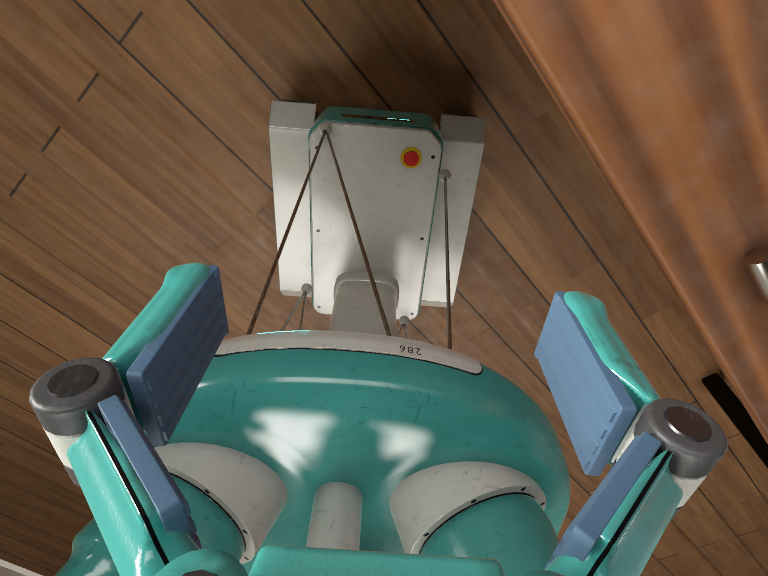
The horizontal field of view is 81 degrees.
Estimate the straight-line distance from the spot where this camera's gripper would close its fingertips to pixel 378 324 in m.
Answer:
0.872

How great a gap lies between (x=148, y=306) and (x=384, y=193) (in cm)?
96.5

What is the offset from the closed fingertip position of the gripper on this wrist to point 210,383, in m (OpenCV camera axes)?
(-0.162, 0.082, 0.281)

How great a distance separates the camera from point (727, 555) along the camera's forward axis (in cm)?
234.6

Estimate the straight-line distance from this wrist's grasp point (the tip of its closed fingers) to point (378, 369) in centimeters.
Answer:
28.8

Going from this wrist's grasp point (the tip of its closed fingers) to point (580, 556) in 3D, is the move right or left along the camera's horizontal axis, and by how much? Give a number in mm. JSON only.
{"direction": "right", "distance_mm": 31}

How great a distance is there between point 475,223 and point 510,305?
0.332 metres

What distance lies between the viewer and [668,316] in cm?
149.4

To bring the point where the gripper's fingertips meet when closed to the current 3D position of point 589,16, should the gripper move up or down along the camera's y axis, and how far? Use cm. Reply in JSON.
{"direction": "up", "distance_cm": 22.9}

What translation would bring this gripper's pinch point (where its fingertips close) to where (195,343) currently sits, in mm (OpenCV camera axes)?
(-49, 8, -21)

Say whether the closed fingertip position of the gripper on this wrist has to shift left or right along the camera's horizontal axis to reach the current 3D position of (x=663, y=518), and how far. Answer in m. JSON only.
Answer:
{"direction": "right", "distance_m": 0.051}

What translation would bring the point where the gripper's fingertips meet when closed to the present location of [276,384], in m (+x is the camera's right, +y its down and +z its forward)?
(-0.098, 0.081, 0.272)

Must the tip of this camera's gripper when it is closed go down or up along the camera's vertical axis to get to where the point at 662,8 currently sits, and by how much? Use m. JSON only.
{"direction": "up", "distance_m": 0.233}

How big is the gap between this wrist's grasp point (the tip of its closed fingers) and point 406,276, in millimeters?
1040

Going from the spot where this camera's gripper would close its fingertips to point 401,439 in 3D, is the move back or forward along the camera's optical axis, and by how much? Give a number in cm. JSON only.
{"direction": "forward", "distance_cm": 29.4}

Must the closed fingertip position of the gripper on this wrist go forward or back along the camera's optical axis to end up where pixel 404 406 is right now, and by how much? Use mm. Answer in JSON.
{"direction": "forward", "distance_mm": 276}

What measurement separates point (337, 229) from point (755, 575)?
3.063 meters

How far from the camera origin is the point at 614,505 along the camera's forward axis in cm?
7.5

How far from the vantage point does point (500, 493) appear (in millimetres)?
424

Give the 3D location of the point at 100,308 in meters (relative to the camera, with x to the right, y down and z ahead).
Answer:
(-0.971, 0.070, 1.538)
